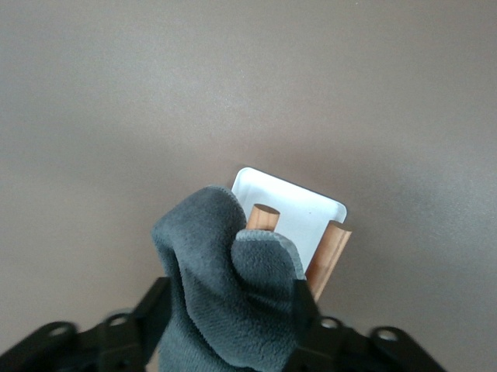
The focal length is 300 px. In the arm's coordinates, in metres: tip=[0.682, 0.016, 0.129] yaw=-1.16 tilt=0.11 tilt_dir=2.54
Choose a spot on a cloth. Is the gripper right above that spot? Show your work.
Cloth: at (225, 264)
Going straight down, the gripper lands at: (232, 302)
Offset right in the image ~ -0.003 m
Offset up in the image ~ 0.021 m
Image right, in the arm's axes = (cos(yaw), sin(yaw)) = (cos(-1.16), sin(-1.16)) = (0.399, -0.917)
Image up, in the arm's axes = (-sin(yaw), cos(yaw)) = (0.917, 0.399)
Move = offset right * image right + offset up * image up = -0.003 * (0.399, -0.917) + 0.021 * (0.917, 0.399) = (0.018, 0.011) m
Target = tip + move = (0.682, 0.016) + (0.018, 0.011) = (0.700, 0.027) m
Length of the move = sqrt(0.018**2 + 0.011**2) = 0.021 m
Lined up (within 0.02 m)? 0.021 >= 0.02, so no
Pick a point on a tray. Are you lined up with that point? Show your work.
Tray: at (299, 209)
Going straight down, the gripper lands at: (232, 302)
Offset right in the image ~ 0.043 m
Offset up in the image ~ 0.025 m
Image right, in the arm's axes = (cos(yaw), sin(yaw)) = (cos(-1.16), sin(-1.16)) = (0.399, -0.917)
Image up, in the arm's axes = (-sin(yaw), cos(yaw)) = (0.917, 0.399)
Move = offset right * image right + offset up * image up = 0.043 * (0.399, -0.917) + 0.025 * (0.917, 0.399) = (0.040, -0.029) m
Target = tip + move = (0.682, 0.016) + (0.040, -0.029) = (0.722, -0.013) m
Length of the move = sqrt(0.040**2 + (-0.029)**2) = 0.049 m
Lined up (within 0.02 m)? 0.049 >= 0.02, so no
